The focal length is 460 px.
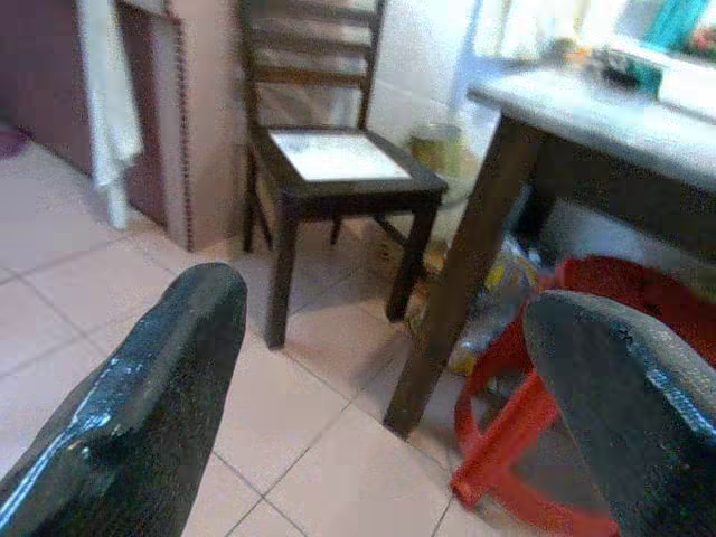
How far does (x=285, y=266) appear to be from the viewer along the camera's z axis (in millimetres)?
931

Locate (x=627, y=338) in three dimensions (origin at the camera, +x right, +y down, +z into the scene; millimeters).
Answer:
(42, 11, 72)

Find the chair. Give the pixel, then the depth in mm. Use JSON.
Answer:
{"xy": [337, 157], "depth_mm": 1007}

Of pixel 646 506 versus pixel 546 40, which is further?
pixel 546 40

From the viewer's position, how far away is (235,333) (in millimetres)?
95

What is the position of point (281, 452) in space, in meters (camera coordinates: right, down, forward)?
(-0.155, 0.355, 0.871)

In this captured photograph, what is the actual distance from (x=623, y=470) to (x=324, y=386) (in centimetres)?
96.9

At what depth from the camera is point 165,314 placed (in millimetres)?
75

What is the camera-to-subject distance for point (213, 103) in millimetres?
1081

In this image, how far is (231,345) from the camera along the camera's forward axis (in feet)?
0.301

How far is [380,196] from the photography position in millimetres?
922

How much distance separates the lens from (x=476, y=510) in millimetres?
861

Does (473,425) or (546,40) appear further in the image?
(546,40)

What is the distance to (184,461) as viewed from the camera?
0.070m

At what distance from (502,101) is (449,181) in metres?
0.653

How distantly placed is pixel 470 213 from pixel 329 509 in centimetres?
57.9

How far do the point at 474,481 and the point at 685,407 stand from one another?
2.828 feet
